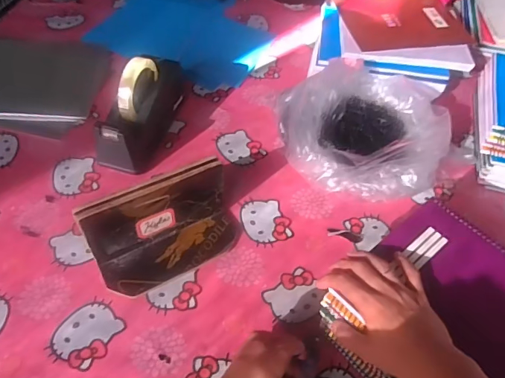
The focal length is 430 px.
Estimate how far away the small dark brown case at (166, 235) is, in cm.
57.7
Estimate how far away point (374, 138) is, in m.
0.696
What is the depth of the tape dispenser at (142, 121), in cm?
71.6
